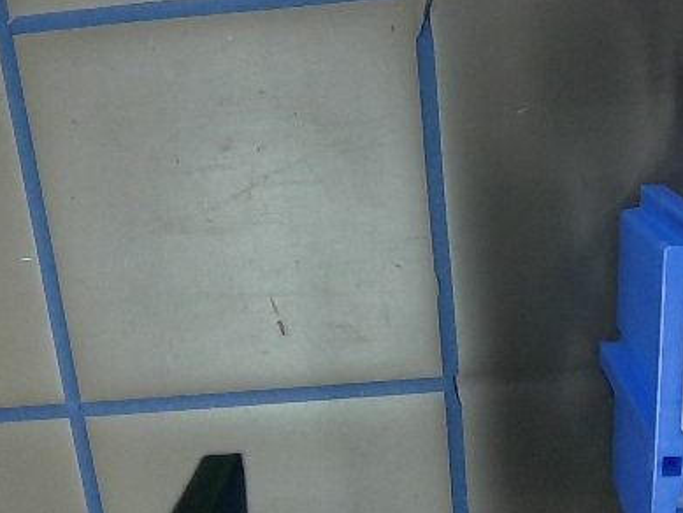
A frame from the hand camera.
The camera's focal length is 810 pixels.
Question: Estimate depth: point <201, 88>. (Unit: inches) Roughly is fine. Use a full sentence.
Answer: The camera sees point <201, 88> at a depth of 19 in.

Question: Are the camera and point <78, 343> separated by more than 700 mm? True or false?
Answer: False.

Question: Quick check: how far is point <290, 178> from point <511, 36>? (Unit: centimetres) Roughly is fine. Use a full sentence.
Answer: The real-world distance between point <290, 178> and point <511, 36> is approximately 15 cm.

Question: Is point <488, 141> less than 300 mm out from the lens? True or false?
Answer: False.

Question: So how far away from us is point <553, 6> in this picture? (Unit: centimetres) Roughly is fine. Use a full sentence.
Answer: In camera coordinates, point <553, 6> has a depth of 44 cm.

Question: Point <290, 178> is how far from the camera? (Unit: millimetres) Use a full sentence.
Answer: Along the camera's viewing axis, point <290, 178> is 485 mm out.

